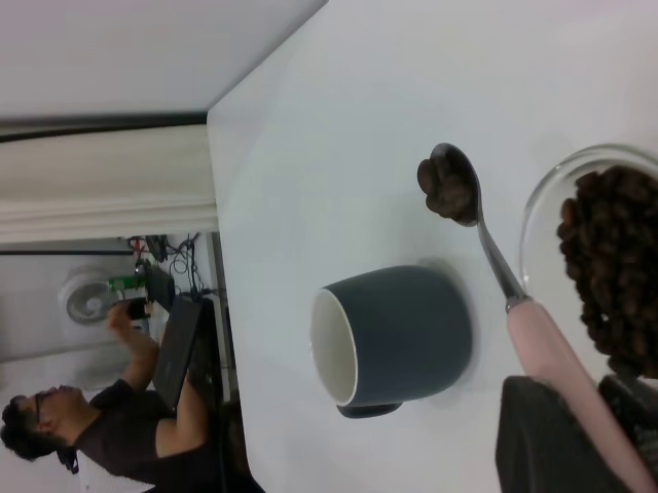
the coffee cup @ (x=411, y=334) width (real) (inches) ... 4.5
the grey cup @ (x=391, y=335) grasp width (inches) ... 4.5
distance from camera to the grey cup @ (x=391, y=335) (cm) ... 38.8
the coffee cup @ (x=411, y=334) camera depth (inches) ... 15.5
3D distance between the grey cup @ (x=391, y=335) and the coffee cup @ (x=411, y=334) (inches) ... 0.6
